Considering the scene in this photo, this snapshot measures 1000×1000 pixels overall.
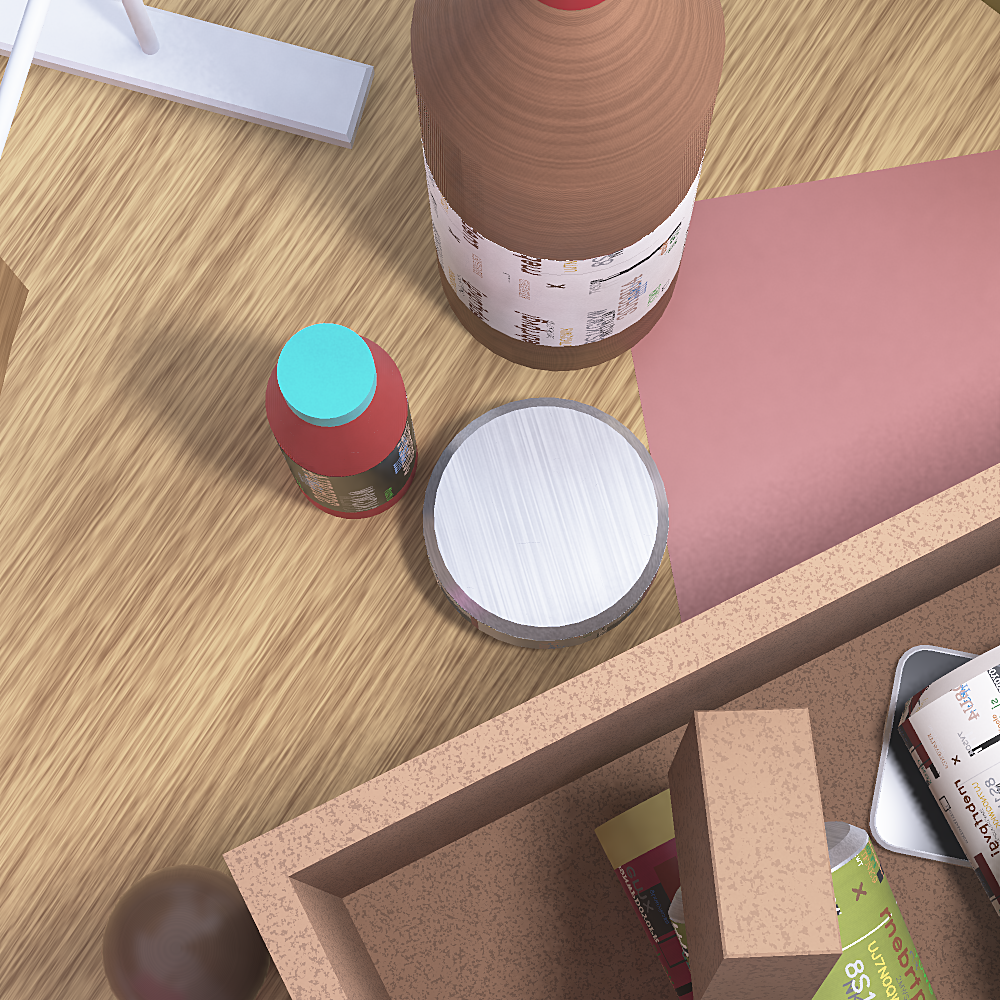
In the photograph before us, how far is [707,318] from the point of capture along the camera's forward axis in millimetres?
990

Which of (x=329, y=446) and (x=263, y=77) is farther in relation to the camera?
(x=263, y=77)

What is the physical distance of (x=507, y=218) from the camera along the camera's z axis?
2.624 ft

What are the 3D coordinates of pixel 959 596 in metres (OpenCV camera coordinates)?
(0.162, 0.034, 0.968)

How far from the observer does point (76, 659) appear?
97.1 centimetres

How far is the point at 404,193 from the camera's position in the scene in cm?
99.9

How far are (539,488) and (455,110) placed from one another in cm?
21.9

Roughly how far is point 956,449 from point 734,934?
286mm

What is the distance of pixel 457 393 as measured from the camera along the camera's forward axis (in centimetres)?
98.6

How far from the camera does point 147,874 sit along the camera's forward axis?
0.926 meters

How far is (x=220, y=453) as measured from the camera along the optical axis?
3.227ft

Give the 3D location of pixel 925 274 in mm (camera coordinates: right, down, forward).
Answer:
(154, -82, 992)

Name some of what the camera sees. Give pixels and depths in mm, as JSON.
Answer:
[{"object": "ball", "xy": [184, 939], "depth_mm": 898}, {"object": "can", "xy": [545, 522], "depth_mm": 942}]

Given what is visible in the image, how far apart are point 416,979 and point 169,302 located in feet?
0.846

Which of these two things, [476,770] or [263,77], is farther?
[263,77]

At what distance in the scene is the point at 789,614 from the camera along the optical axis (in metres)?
0.750

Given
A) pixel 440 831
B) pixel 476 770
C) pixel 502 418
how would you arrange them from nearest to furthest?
pixel 476 770 < pixel 440 831 < pixel 502 418

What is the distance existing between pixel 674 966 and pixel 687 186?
26.1 centimetres
